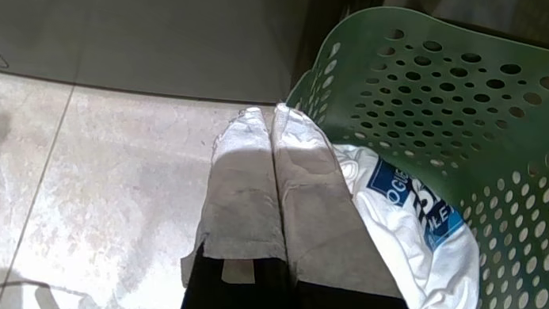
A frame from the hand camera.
Could you estimate how far the green laundry basket @ 518,190 is from the camera? In millimetres, please. Answer in JSON.
Answer:
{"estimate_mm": 615}
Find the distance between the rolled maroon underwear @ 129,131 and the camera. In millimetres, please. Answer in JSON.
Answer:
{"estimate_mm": null}
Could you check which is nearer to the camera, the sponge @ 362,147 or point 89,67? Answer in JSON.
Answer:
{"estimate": null}
